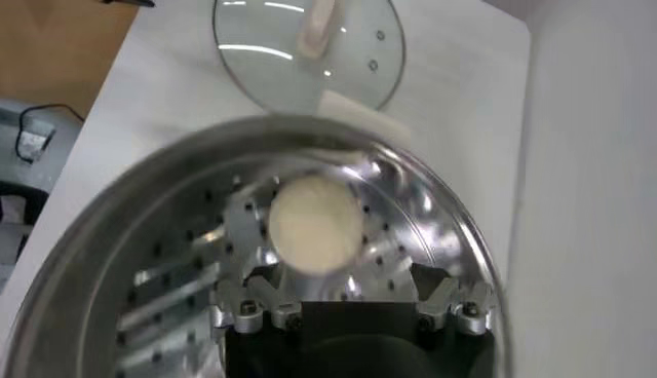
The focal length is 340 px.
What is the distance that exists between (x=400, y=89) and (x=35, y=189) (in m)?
0.853

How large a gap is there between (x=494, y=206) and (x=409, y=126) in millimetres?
181

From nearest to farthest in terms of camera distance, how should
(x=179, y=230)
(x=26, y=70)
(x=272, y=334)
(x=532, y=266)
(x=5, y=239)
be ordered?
1. (x=272, y=334)
2. (x=179, y=230)
3. (x=532, y=266)
4. (x=5, y=239)
5. (x=26, y=70)

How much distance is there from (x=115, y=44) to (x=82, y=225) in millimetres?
1229

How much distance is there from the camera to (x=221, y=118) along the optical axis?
0.435 m

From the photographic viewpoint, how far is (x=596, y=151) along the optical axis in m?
0.433

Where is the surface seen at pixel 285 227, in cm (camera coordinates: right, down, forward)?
(-3.5, 2.8, 25.4)

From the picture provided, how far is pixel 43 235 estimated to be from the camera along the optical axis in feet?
1.191

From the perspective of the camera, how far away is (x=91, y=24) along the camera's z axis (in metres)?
1.124

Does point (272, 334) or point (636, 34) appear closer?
point (272, 334)

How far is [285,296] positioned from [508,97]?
55.6cm

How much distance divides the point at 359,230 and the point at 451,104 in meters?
0.358

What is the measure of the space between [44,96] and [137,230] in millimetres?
1163

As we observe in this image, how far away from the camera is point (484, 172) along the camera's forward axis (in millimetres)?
522

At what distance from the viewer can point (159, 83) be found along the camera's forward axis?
424 millimetres

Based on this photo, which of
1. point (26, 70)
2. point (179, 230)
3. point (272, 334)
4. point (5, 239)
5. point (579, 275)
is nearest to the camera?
point (272, 334)

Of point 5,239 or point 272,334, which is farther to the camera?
point 5,239

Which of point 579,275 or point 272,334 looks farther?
point 579,275

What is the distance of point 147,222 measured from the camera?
9.21 inches

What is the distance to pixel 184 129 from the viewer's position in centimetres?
42.1

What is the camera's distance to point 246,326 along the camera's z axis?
13.8 cm

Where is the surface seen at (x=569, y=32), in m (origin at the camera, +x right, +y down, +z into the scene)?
(0.383, -0.255, 0.539)

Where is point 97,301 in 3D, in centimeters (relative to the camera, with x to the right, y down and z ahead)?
(-15.3, 7.2, 21.7)
